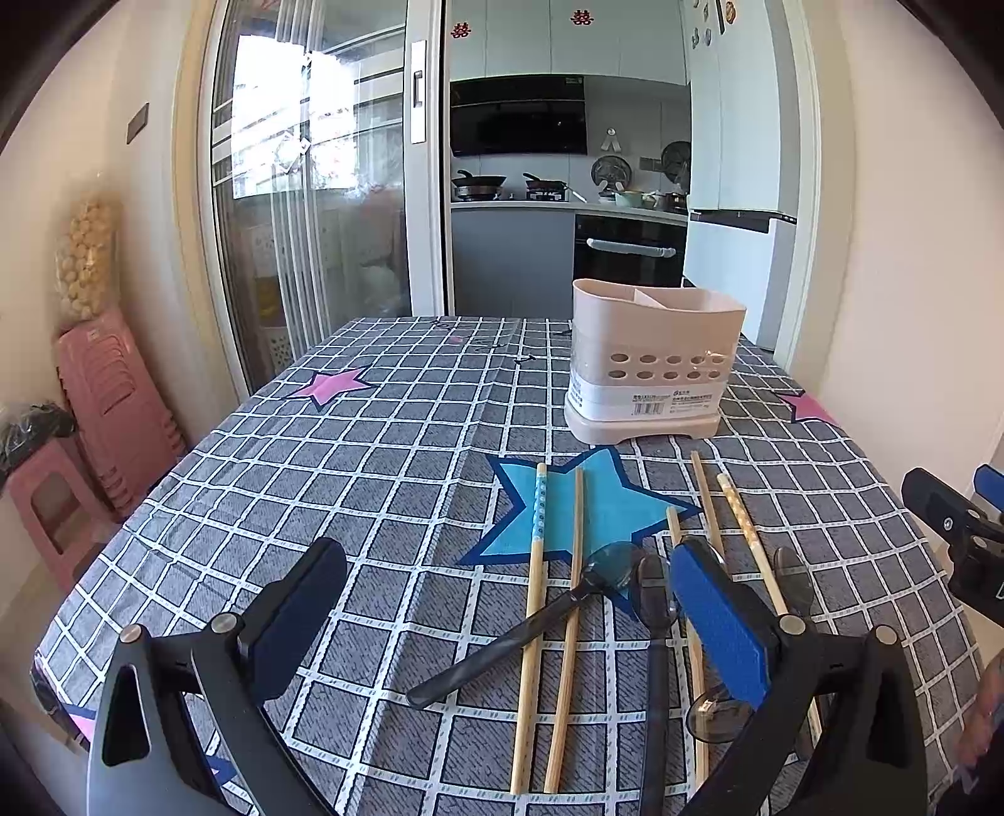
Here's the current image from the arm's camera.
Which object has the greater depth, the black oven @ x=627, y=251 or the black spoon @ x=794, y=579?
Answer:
black oven
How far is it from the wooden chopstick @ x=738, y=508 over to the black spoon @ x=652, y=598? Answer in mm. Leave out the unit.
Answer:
110
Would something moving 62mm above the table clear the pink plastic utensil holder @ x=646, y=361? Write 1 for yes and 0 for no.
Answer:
0
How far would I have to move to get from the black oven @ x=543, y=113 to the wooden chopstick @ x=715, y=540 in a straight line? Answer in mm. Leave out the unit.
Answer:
2497
